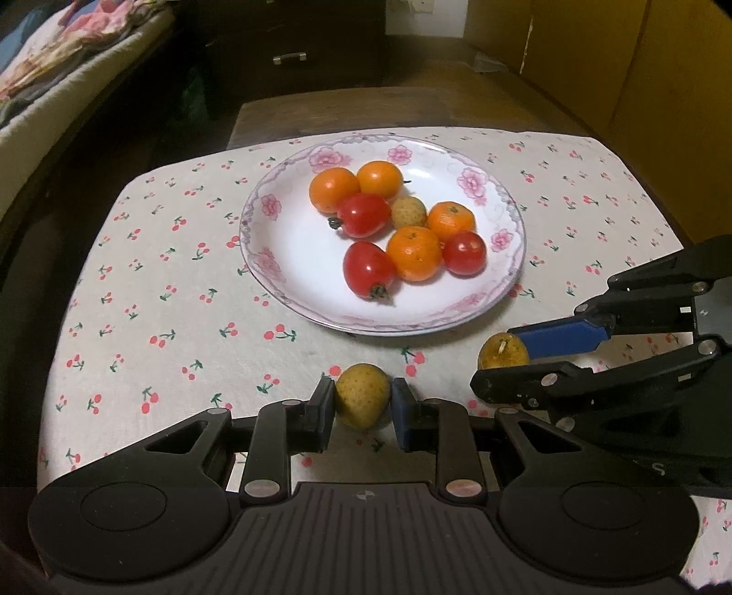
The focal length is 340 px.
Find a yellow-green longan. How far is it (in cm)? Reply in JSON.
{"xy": [363, 396], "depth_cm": 14.7}
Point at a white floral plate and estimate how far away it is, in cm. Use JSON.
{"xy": [284, 256], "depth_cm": 21.6}
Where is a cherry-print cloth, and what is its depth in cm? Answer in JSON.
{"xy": [160, 330], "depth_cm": 19.9}
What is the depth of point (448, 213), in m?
0.215
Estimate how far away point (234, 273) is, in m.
0.225
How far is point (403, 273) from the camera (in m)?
0.201
